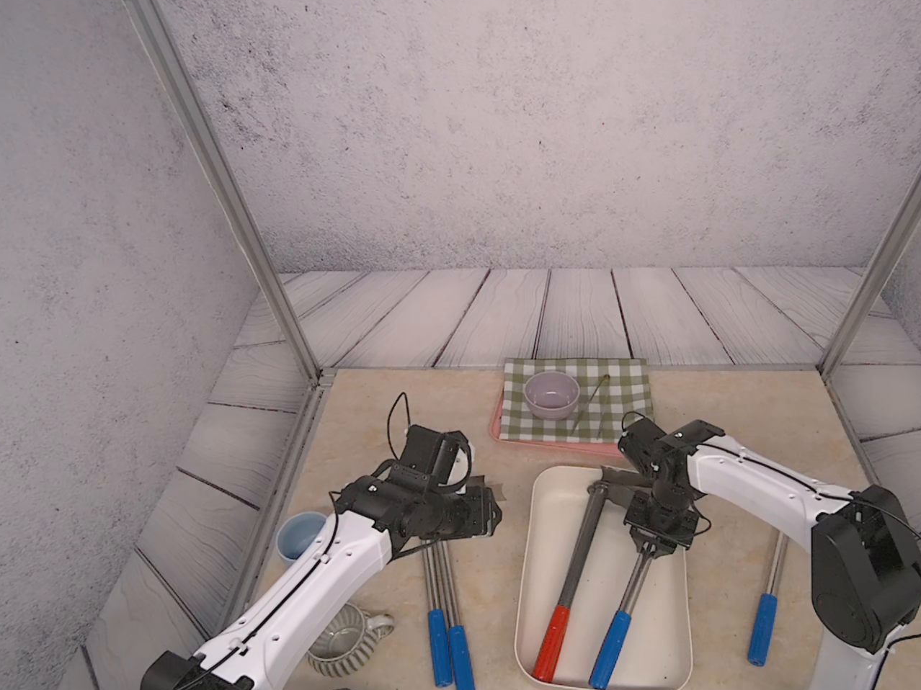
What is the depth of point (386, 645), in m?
0.841
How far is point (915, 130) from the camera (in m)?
0.881
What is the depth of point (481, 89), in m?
0.840
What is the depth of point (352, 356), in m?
1.253
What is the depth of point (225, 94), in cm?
83.9
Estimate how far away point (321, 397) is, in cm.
121.8
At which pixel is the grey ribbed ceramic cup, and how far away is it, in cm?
(344, 652), 77.0 cm
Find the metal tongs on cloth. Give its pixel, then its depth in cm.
(604, 381), 118.8 cm
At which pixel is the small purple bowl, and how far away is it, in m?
(544, 392), 1.140 m
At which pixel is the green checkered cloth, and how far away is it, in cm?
(601, 382), 118.8 cm
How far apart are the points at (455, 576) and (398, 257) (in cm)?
61.3
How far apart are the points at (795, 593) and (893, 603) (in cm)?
43.3
